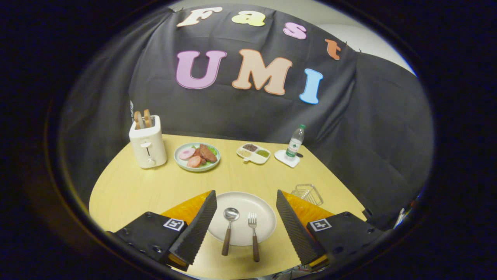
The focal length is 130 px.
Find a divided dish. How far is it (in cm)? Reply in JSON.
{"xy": [253, 153], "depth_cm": 64.9}
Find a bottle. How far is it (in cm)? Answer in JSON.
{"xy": [295, 142], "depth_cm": 64.1}
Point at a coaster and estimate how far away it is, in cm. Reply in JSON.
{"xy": [286, 158], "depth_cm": 68.6}
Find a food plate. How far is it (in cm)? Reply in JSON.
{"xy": [197, 156], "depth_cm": 46.0}
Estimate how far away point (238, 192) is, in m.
0.36
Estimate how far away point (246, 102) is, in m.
0.77
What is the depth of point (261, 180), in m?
0.48
